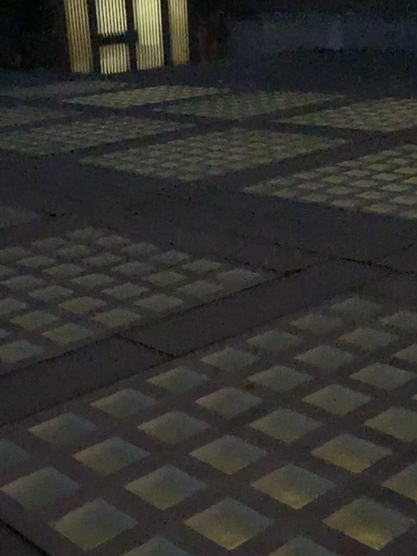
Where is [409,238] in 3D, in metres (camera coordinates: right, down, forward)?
(1.11, -0.21, 4.79)

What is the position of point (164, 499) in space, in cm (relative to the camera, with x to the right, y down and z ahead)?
(-12, 64, 241)

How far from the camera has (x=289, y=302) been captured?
3954mm

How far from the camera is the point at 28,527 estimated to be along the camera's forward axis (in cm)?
228

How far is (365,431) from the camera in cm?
276

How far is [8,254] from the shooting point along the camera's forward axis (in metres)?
4.80

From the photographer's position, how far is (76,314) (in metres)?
3.90

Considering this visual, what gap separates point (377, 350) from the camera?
11.1ft

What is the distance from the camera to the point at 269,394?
3.04m

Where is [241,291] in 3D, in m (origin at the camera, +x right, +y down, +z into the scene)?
(0.16, 0.06, 4.13)

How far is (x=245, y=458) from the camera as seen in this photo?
2.61 m

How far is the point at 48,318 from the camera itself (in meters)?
3.86
